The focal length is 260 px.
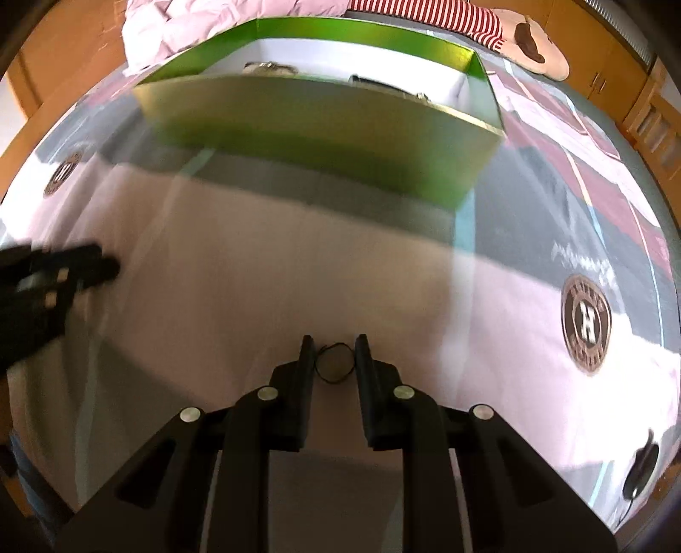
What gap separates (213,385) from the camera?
0.12 metres

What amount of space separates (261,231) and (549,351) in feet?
0.68

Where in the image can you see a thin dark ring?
(334, 362)

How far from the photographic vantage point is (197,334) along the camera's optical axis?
0.13 m

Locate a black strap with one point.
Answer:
[383,86]

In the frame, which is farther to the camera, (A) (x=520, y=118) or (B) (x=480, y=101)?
(A) (x=520, y=118)

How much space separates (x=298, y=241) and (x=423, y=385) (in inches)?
4.20

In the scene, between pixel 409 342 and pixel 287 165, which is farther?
pixel 287 165

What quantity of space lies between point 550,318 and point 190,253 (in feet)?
0.81

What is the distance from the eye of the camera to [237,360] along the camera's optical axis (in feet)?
0.40

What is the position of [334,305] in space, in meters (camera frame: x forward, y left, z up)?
(0.138, 0.001, -0.015)

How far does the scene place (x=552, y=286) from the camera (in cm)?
14.8

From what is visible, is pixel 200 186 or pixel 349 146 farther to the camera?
pixel 200 186

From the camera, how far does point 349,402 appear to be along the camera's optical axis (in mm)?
118

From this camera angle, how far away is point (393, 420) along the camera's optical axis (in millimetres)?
71

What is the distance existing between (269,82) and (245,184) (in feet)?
0.24

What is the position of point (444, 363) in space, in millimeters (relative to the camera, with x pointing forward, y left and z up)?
(127, -58, -46)

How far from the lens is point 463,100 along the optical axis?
8.19 inches

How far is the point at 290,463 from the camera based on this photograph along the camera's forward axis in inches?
4.07
